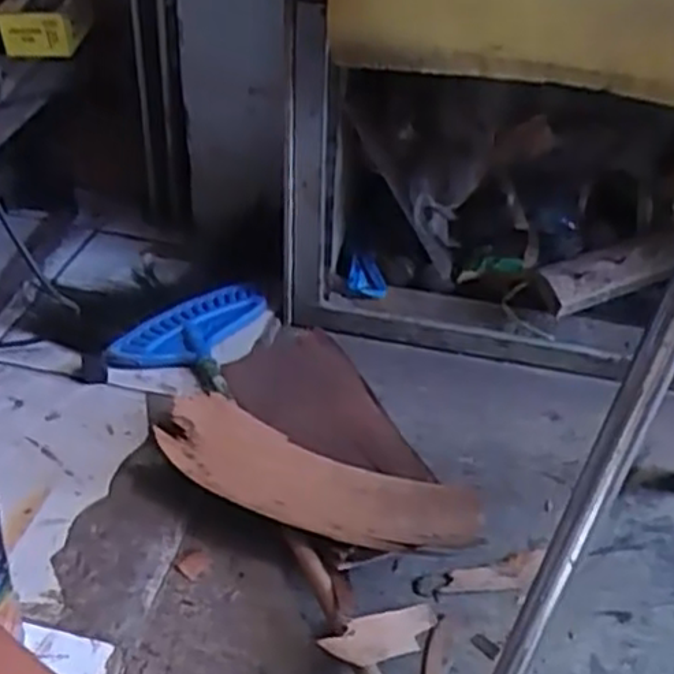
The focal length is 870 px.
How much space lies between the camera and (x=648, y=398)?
1.530 ft

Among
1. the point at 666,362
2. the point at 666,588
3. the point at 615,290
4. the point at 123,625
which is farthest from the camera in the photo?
the point at 615,290

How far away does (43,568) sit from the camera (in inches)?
29.64

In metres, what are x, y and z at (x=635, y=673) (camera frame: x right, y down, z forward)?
(0.247, 0.279, 0.724)

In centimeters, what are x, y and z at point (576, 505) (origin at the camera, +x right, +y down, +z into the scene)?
(13.8, 9.7, 50.7)

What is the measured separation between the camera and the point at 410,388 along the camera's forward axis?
0.983 metres

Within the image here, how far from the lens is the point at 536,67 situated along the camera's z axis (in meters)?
0.785

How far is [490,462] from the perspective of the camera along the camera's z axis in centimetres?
90.5

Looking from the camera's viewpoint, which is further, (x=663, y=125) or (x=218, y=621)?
(x=663, y=125)

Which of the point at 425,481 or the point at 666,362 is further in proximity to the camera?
the point at 425,481

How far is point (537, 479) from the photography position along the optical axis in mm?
892

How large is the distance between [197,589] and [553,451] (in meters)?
0.399

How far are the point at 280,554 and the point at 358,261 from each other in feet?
1.386

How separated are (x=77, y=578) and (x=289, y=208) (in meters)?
0.469

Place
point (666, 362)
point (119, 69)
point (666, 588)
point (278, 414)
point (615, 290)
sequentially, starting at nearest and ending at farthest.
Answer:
point (666, 362) < point (666, 588) < point (278, 414) < point (615, 290) < point (119, 69)

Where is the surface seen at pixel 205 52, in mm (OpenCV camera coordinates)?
(-157, -339, 1051)

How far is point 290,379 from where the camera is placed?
37.93 inches

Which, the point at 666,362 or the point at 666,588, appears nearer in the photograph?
the point at 666,362

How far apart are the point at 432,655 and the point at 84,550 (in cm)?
31.8

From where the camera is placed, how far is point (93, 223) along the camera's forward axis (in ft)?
3.827

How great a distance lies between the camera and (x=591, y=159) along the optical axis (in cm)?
102.2

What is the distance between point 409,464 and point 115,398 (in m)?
0.320

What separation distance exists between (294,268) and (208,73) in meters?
0.258
